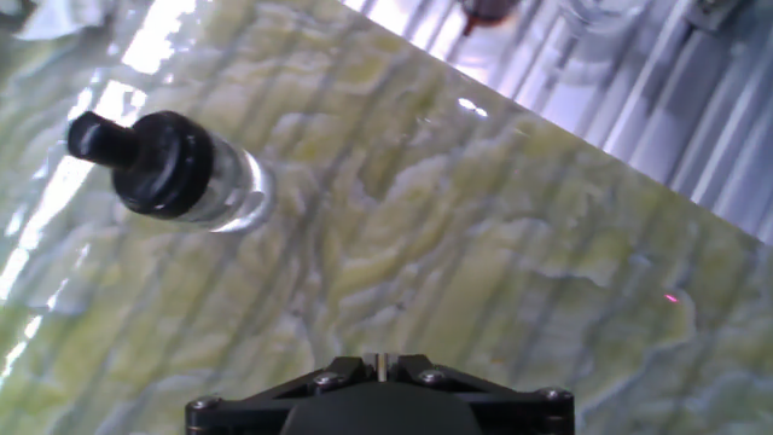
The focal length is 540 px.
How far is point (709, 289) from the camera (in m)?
0.43
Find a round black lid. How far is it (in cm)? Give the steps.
Pixel: (157, 155)
Edge pixels: (140, 119), (140, 213)
Span in the image = 213 - 119 = 94 px
Real span ~ 5.5 cm
Distance = focal length * real span / span in the image = 540 * 5.5 / 94 = 31.6 cm
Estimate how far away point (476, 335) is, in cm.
42.6
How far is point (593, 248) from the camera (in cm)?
43.2
